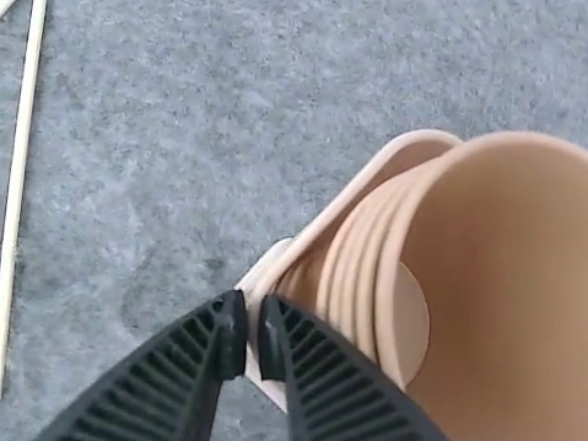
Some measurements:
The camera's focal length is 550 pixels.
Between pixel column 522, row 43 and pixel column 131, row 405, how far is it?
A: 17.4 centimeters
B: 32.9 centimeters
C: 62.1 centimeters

B

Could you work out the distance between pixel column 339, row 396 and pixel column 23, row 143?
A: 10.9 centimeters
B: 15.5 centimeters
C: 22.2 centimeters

C

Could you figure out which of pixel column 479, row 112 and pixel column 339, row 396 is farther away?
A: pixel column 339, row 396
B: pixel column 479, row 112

B

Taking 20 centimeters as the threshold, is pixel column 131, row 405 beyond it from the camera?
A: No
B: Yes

A

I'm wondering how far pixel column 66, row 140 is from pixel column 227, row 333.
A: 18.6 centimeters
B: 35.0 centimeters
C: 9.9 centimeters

A

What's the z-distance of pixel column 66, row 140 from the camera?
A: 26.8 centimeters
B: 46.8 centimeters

A

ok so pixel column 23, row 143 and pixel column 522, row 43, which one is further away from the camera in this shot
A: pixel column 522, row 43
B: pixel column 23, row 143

A

